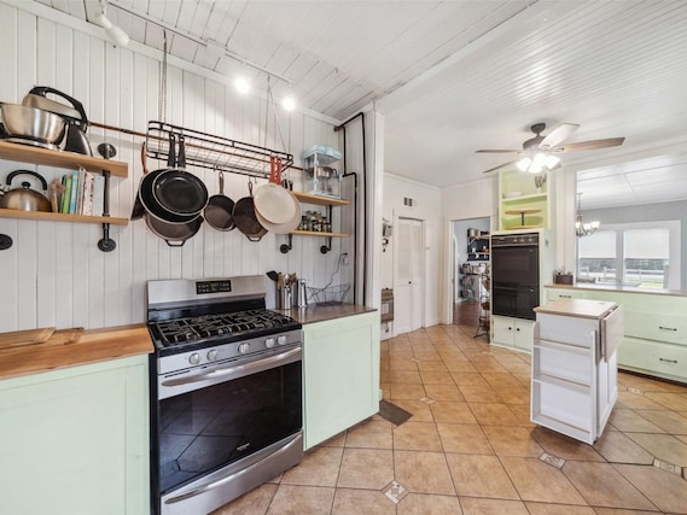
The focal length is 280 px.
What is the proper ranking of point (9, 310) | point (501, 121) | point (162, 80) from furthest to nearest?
1. point (501, 121)
2. point (162, 80)
3. point (9, 310)

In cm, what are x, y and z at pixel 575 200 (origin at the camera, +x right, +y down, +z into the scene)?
(331, -81, 385)

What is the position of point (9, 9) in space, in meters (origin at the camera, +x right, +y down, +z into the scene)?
(-1.77, -1.32, 1.53)

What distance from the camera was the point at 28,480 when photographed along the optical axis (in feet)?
3.69

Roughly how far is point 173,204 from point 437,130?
2.72 meters

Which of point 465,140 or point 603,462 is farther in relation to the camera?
point 465,140

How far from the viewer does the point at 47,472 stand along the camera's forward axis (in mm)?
1157

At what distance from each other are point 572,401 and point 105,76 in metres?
3.80

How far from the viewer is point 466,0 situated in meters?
1.47

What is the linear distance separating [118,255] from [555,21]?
3.00 meters

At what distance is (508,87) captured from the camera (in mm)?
2244

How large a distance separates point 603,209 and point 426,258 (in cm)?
517

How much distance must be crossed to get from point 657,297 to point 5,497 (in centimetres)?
502

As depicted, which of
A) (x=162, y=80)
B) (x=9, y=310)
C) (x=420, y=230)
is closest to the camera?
(x=9, y=310)

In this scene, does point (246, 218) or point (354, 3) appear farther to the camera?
point (246, 218)

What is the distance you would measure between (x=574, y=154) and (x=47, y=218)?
5232mm

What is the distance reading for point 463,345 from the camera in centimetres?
415

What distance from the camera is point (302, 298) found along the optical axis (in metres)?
2.32

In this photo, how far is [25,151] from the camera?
4.51 feet

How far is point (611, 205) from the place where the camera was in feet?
21.0

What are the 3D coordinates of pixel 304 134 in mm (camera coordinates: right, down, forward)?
(-354, -1149, 2598)

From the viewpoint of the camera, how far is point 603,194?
17.9ft

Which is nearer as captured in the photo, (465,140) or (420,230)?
(465,140)
